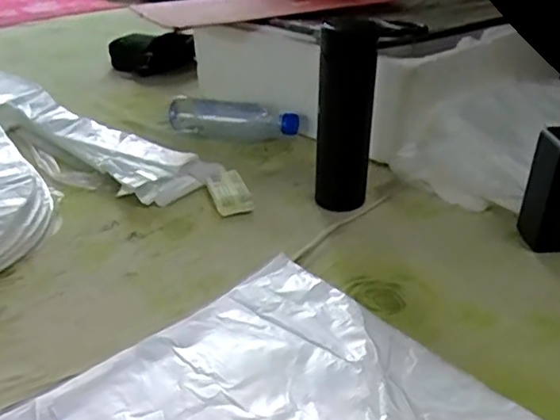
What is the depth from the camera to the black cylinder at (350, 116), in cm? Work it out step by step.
Edges: (349, 20), (342, 212)
True size across the line of sight ≈ 22.8 cm
Size in pixels = sqrt((349 - 342)^2 + (212 - 20)^2) = 192 px
Focal length ≈ 580 px
Depth = focal length * true size / size in pixels = 580 * 22.8 / 192 = 68.9 cm
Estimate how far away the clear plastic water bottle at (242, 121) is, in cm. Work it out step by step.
Edges: (169, 113), (300, 126)
True size across the line of sight ≈ 21.5 cm
Size in pixels = sqrt((300 - 169)^2 + (126 - 113)^2) = 132 px
Depth = focal length * true size / size in pixels = 580 * 21.5 / 132 = 94.5 cm
